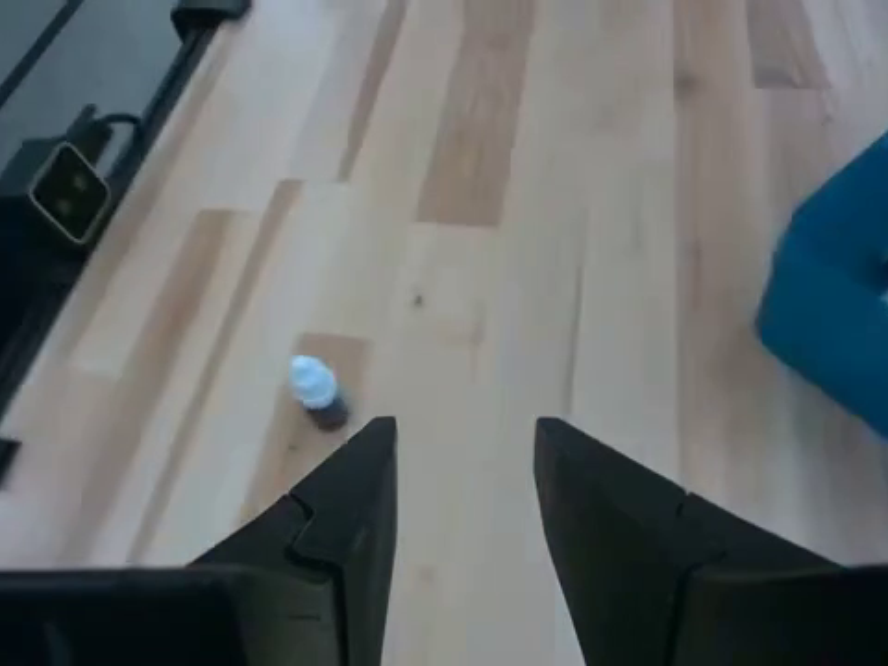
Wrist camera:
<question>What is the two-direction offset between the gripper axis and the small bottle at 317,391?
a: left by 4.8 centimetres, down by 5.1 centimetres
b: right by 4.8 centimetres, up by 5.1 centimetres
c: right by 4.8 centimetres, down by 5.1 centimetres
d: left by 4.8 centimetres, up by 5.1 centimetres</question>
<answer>a: left by 4.8 centimetres, down by 5.1 centimetres</answer>
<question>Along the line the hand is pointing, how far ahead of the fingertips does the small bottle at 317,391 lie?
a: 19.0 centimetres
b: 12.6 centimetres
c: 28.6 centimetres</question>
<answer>b: 12.6 centimetres</answer>
